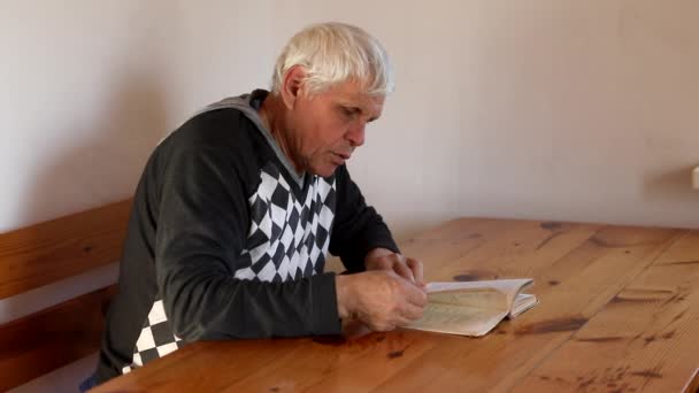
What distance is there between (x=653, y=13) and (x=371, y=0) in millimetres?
768

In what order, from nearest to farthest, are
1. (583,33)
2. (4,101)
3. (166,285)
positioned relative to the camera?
(166,285) → (4,101) → (583,33)

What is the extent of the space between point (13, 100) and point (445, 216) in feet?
4.01

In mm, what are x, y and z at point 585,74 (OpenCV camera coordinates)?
(587, -304, 2498)

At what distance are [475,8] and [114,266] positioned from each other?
112cm

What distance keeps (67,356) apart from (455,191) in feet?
3.76

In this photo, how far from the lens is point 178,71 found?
2539mm

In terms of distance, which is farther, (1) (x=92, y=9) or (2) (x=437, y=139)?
(2) (x=437, y=139)

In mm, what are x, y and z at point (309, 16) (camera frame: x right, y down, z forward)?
(-112, -510, 2850)

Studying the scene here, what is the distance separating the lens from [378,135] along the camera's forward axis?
2832 millimetres

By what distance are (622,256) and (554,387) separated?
2.63 ft

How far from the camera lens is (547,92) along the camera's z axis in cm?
256

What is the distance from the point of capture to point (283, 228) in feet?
6.27

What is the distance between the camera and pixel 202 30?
261 cm

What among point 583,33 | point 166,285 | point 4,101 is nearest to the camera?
point 166,285

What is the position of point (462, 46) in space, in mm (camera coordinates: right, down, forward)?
(298, -395, 2648)

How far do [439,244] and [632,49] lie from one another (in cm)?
66

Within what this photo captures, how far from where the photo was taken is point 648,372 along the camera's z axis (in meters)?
1.50

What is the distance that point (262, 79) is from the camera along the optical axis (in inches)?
113

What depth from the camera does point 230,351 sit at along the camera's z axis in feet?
5.31

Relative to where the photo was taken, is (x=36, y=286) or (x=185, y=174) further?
(x=36, y=286)

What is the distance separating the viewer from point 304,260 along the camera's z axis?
2033 millimetres
